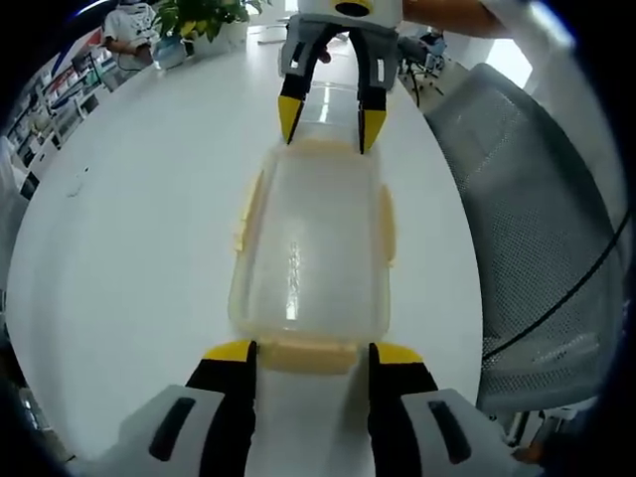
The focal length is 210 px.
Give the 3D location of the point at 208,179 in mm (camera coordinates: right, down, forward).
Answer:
(-103, -65, 178)

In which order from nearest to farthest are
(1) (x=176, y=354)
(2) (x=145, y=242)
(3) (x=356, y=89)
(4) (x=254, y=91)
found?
1. (1) (x=176, y=354)
2. (2) (x=145, y=242)
3. (4) (x=254, y=91)
4. (3) (x=356, y=89)

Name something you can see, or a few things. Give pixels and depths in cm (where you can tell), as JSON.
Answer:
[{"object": "green potted plant", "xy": [204, 17]}, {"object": "yellow end latch", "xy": [306, 354], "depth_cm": 12.5}, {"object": "round white table", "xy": [129, 229]}]

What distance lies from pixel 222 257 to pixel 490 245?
10.86 inches

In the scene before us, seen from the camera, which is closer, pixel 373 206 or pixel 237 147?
pixel 373 206

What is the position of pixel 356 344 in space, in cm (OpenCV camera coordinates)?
(2.9, 6.7, 13.1)

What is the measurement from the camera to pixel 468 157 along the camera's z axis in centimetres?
22.4

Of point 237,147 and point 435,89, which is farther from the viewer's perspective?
point 435,89

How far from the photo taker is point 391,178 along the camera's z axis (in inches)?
7.70

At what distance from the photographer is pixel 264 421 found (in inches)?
4.04

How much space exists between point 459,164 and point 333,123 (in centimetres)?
19.4

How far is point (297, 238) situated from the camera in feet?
0.523

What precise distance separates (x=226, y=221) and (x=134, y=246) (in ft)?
0.330

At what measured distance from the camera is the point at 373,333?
0.441 feet

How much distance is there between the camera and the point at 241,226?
15.9cm

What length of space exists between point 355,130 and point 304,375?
0.838ft

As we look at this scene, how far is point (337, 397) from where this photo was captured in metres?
0.114

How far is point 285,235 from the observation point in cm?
16.0
